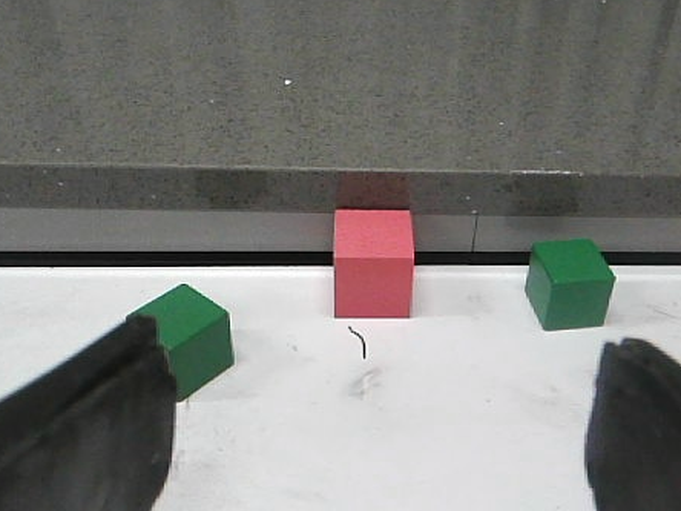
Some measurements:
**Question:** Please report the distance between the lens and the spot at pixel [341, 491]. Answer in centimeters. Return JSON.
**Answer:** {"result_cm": 46.4}

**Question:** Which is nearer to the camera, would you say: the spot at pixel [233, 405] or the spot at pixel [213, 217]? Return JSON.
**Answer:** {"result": "spot at pixel [233, 405]"}

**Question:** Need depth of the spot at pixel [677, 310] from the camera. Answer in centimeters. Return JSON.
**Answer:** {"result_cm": 58.4}

